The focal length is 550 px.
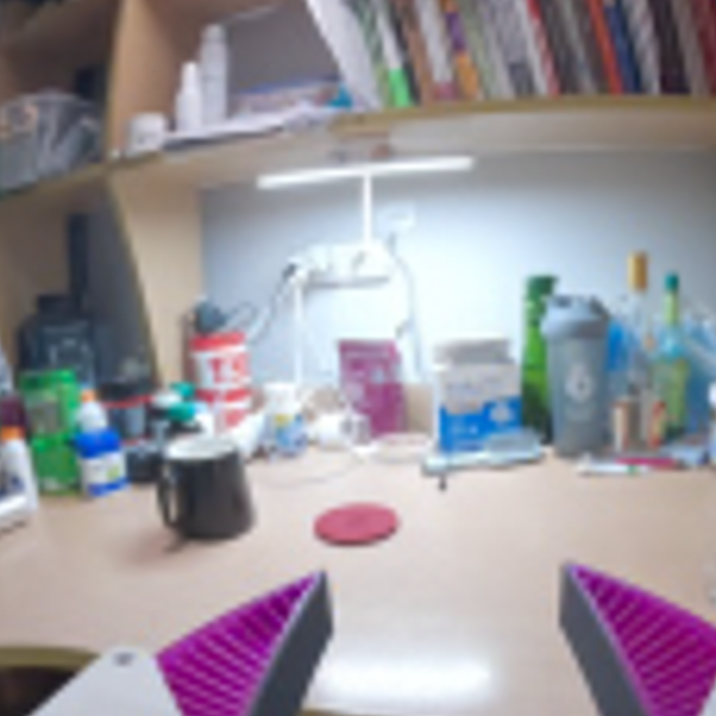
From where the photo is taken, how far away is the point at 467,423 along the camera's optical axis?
79.5 cm

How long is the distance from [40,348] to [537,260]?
36.67 inches

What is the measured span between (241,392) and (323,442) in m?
0.173

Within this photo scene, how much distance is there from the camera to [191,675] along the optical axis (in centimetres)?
9.3

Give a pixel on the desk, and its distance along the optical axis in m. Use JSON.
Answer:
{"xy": [430, 593], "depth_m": 0.441}

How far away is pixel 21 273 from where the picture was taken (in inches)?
38.48

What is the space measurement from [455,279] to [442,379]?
31.0 centimetres

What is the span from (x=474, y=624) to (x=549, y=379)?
16.97 inches

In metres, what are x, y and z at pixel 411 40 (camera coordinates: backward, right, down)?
(-0.636, 0.056, -0.418)

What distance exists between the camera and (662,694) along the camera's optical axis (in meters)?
0.073

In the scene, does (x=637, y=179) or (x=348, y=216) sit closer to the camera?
(x=637, y=179)

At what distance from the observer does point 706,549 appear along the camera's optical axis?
422 millimetres

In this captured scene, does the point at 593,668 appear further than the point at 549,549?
No

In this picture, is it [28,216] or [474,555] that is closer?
[474,555]

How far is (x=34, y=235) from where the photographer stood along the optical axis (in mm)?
1008

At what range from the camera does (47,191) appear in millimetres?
815

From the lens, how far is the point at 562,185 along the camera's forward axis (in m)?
0.931

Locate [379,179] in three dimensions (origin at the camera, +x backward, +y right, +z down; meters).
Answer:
(-1.035, 0.036, -0.349)
